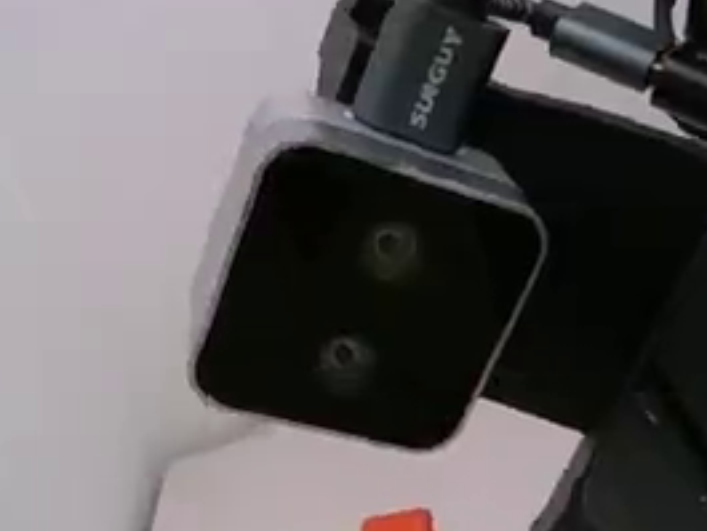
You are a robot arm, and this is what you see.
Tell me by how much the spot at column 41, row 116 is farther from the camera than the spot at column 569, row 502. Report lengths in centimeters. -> ~72.8 cm
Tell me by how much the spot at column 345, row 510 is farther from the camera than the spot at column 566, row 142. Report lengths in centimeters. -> ~67.9 cm
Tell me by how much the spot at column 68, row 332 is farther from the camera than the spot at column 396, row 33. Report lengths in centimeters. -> ~77.9 cm
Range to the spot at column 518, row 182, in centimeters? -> ~15.3 cm
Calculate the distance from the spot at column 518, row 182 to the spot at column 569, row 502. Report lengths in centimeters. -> ~4.8 cm
